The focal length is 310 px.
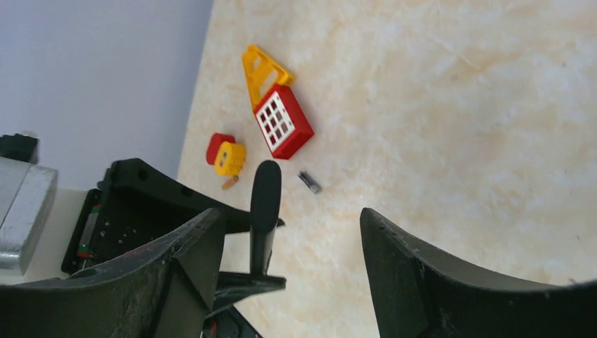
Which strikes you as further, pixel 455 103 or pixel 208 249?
pixel 455 103

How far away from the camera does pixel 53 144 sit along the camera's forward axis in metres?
0.59

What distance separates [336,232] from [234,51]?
405 millimetres

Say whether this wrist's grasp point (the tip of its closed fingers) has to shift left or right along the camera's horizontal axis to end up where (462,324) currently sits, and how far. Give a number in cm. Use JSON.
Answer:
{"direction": "right", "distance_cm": 3.5}

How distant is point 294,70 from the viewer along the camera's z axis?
1.562 ft

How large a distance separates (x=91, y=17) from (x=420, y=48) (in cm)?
59.7

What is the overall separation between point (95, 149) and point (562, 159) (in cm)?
76.3

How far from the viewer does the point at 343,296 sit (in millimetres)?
393

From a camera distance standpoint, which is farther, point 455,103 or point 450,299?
point 455,103

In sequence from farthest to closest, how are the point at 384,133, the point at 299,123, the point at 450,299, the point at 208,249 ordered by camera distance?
the point at 299,123 > the point at 384,133 > the point at 208,249 > the point at 450,299

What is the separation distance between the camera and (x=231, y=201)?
1.880 ft

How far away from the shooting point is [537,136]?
0.871 ft

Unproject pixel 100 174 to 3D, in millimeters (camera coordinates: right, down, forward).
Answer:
(-437, 9, 664)

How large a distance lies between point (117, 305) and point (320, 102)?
0.40 meters

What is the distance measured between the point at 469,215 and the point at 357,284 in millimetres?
160

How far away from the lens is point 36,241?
0.425 feet

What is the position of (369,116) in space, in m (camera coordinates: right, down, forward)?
(0.089, -0.068, 0.381)

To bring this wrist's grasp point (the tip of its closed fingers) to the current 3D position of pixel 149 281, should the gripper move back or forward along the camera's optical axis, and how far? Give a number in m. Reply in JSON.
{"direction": "back", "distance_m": 0.077}

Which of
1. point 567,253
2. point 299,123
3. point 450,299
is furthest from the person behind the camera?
point 299,123

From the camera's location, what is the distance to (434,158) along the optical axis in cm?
32.5

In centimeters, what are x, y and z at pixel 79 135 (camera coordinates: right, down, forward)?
(-44.7, -7.3, 61.5)

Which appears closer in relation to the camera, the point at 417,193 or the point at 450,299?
the point at 450,299

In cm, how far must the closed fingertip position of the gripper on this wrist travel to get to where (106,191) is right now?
11.3

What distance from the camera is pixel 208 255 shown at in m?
0.12

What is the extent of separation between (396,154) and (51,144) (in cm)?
64.3

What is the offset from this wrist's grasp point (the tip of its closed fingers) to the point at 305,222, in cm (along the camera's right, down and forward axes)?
(1.4, 5.4, 29.5)

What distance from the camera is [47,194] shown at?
0.13 metres
